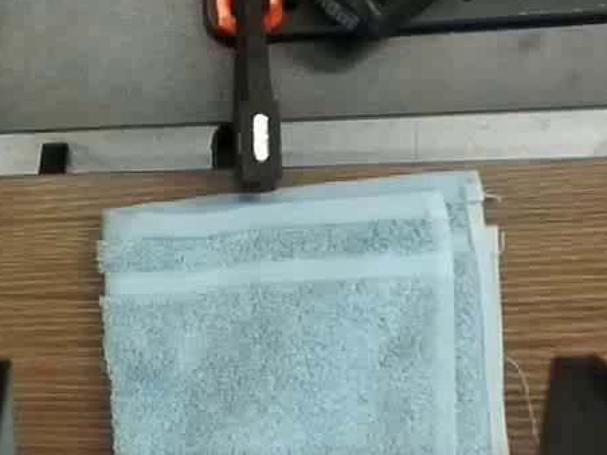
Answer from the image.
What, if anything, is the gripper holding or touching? The dark gripper parts visible at the left and right edges do not appear to be holding or touching anything.
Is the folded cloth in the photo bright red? No, the folded cloth is light blue.
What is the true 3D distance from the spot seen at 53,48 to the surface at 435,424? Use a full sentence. From the spot seen at 53,48 to the surface at 435,424 it is 25.2 cm.
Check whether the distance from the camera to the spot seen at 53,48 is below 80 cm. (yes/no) yes
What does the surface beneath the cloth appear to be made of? Wood or wood-grain laminate
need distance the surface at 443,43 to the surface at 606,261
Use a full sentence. The distance separating the surface at 443,43 and the surface at 606,261 is roughly 12.4 cm.
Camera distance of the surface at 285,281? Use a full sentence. Looking through the camera, the surface at 285,281 is about 46.0 cm away.
